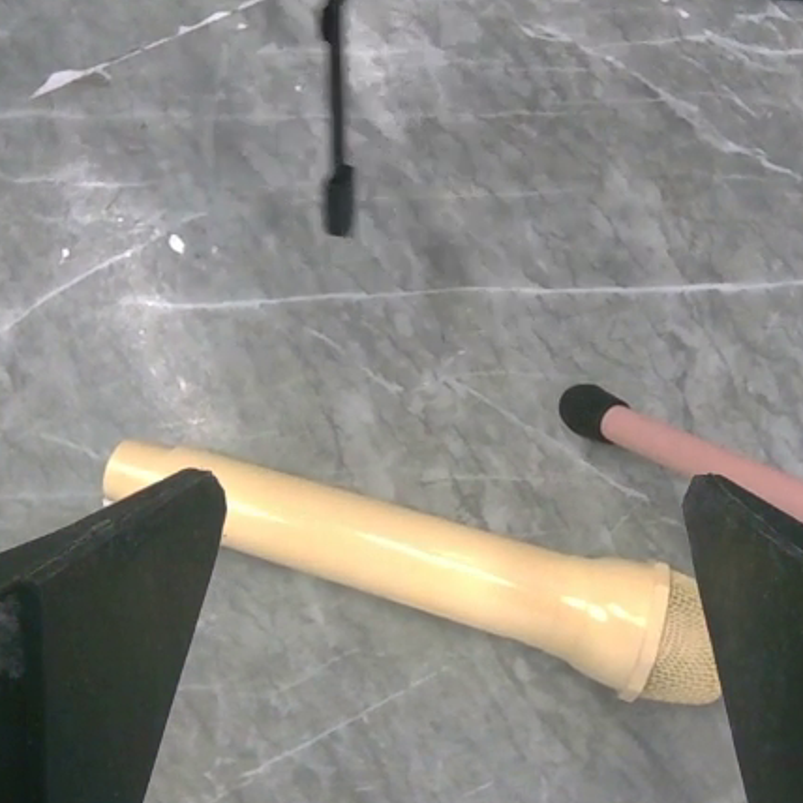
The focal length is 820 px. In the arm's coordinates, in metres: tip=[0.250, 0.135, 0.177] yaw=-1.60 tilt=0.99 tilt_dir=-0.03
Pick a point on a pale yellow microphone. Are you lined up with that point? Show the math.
Pale yellow microphone: pixel (419, 556)
Spot straight below the gripper: (468, 491)
Offset right in the image ≈ -0.016 m
Offset up in the image ≈ -0.022 m
Image right, in the arm's axes = (cos(yaw), sin(yaw)) = (cos(-1.60), sin(-1.60)) = (-0.029, -1.000)
Image up, in the arm's axes = (-sin(yaw), cos(yaw)) = (1.000, -0.029)
Move = offset right × image right + offset up × image up = -0.016 × (-0.029, -1.000) + (-0.022) × (1.000, -0.029) = (-0.022, 0.017) m
New position = tip + move = (0.250, 0.135) + (-0.022, 0.017) = (0.228, 0.152) m
Length of the move = √((-0.022)² + 0.017²) = 0.028 m
Lined up (within 0.02 m)? 0.028 ≥ 0.02, so no
